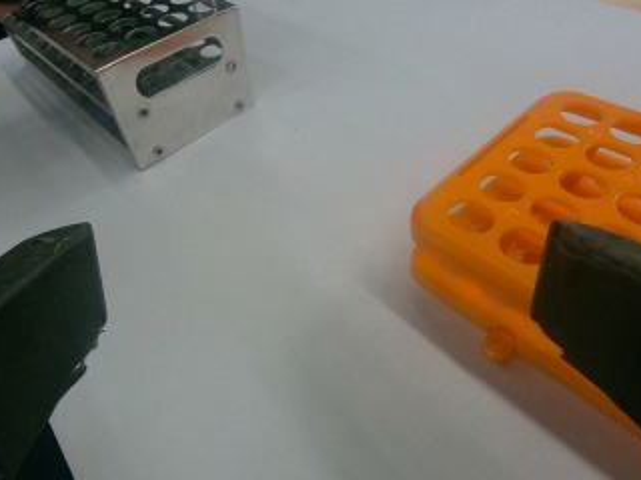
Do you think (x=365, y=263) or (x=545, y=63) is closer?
(x=365, y=263)

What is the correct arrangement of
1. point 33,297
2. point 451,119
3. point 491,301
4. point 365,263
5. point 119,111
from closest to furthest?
point 33,297, point 491,301, point 365,263, point 119,111, point 451,119

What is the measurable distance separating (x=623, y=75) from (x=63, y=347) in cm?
37.6

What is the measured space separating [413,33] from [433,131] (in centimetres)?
13.8

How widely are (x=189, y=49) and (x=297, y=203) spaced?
12.8 centimetres

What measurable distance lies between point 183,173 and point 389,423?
19.9cm

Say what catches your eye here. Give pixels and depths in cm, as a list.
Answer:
- orange rack [605, 181]: 18.5 cm

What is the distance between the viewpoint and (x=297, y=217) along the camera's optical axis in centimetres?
25.1

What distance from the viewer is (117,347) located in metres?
0.205

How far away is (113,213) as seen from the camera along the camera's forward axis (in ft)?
0.869

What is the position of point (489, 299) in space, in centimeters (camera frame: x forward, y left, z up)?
(17.3, -6.5, -2.3)

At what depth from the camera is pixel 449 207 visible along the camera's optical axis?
18.2 centimetres

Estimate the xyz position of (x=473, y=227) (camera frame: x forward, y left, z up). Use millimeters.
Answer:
(178, -60, 5)

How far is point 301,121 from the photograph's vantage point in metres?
0.311

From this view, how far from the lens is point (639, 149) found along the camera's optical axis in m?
0.197

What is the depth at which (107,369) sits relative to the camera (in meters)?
0.197

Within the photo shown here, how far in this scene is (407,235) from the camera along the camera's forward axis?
23.7cm

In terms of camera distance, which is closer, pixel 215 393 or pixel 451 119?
pixel 215 393
